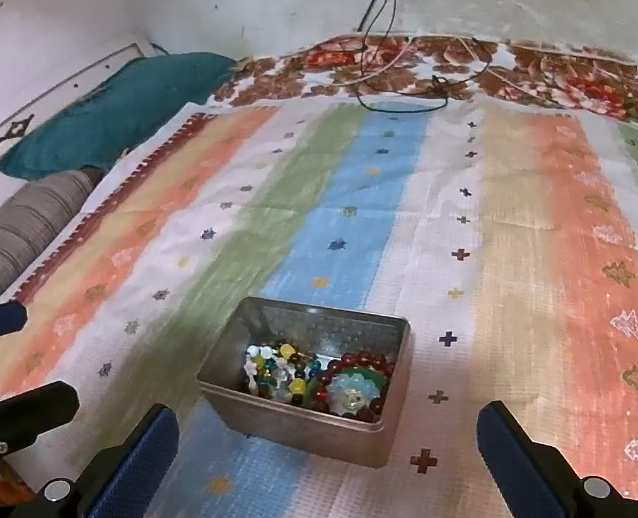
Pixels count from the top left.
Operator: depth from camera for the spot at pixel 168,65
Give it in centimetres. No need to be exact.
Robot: 99 cm
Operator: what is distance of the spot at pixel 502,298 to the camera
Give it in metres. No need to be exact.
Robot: 0.34 m
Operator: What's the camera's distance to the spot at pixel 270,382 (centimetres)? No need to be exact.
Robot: 32 cm
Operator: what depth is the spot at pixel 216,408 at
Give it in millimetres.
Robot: 277 mm
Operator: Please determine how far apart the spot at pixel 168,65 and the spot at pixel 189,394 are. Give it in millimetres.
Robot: 1019 mm
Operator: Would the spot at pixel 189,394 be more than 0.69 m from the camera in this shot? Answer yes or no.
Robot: no
